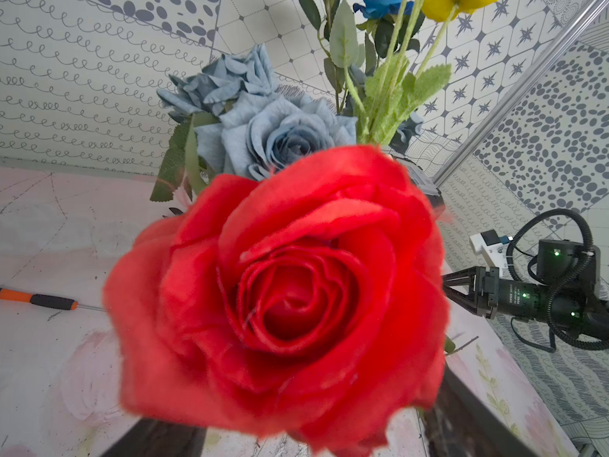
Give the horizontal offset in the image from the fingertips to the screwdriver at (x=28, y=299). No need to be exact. 360 mm left to line up with the screwdriver at (x=28, y=299).
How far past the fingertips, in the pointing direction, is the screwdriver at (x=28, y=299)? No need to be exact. The screwdriver at (x=28, y=299): 183 mm.
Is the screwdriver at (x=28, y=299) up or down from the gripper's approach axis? In the gripper's own frame, the vertical direction toward the screwdriver at (x=28, y=299) is down.
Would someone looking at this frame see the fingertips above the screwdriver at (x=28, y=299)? No.
